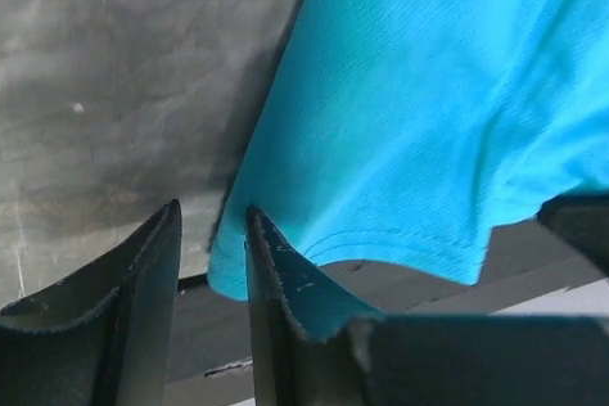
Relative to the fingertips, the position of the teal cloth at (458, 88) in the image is higher.
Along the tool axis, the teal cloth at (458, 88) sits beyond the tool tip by 2 cm.
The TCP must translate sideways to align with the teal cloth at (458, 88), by 7 cm to the right.
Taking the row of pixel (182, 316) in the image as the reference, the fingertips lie above it.
